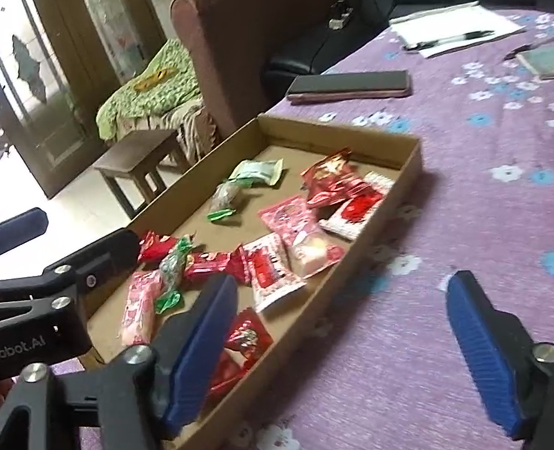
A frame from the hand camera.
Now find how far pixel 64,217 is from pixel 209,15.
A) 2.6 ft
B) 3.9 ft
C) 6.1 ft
C
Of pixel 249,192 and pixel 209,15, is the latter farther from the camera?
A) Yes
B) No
A
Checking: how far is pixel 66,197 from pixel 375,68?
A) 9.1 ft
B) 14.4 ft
A
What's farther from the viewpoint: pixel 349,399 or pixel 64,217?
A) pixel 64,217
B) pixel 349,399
A
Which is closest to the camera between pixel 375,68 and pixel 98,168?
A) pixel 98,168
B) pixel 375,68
B
